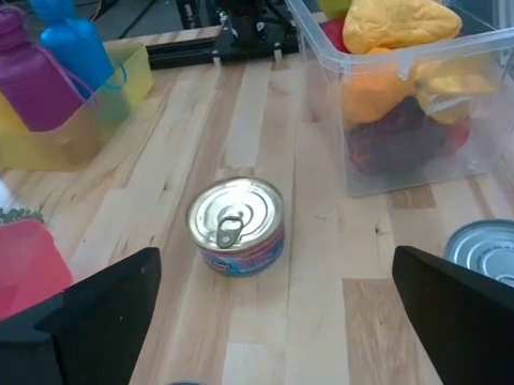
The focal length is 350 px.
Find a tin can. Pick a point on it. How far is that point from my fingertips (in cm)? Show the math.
Where the fingertips would meet: pixel (284, 256), depth ≈ 11.0 cm
Tin can: pixel (236, 228), depth ≈ 28.9 cm
Forward = object depth − fingertip depth = 28.9 − 11.0 = 17.9 cm
Right of the fingertips ≈ -2.3 cm
Down from the fingertips ≈ 0.8 cm
Total distance = √(forward² + right² + down²) = √(17.9² + (-2.3)² + 0.8²) = 18.1 cm
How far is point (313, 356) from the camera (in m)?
0.246
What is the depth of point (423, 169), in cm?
32.6
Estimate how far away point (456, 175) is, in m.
0.335
